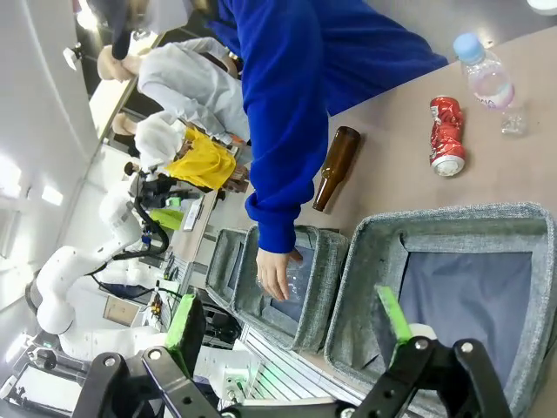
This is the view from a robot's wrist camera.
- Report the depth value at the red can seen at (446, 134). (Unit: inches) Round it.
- Roughly 16 inches
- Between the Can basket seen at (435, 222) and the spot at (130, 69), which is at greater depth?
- The spot at (130, 69)
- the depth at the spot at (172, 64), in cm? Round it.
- Roughly 125 centimeters
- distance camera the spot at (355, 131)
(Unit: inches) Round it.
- Roughly 26 inches
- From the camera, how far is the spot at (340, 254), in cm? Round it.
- Roughly 53 centimeters
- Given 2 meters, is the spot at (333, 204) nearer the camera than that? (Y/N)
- Y
